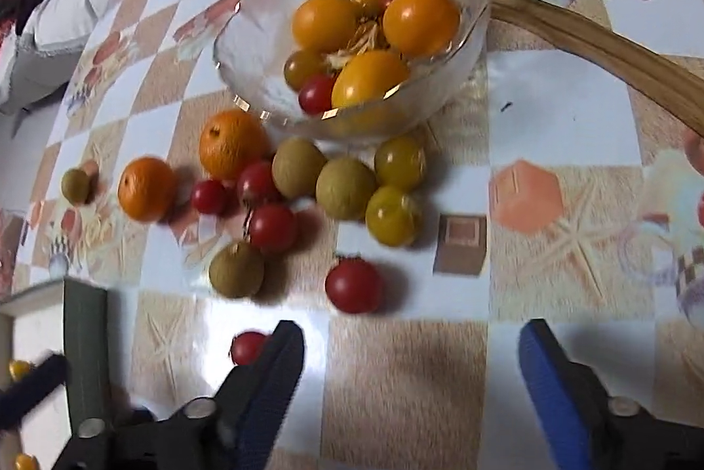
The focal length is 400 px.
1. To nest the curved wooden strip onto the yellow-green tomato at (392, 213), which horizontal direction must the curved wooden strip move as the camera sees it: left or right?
Left
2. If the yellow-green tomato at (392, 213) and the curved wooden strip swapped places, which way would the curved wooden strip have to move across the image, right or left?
Left
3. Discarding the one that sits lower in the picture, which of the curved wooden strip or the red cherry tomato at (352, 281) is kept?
The curved wooden strip
